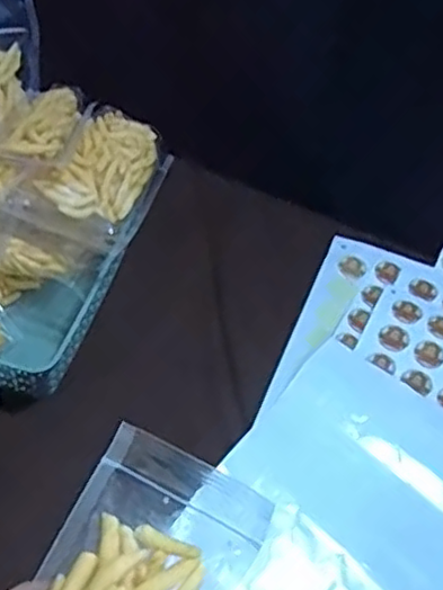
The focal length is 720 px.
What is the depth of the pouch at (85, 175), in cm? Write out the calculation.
Endpoints: (136, 120), (66, 219)
True size ≈ 12.6 cm
Apparent size = √((136 - 66)² + (219 - 120)²) = 121 px
Distance = focal length · true size / apparent size = 720 · 12.6 / 121 = 75.0 cm
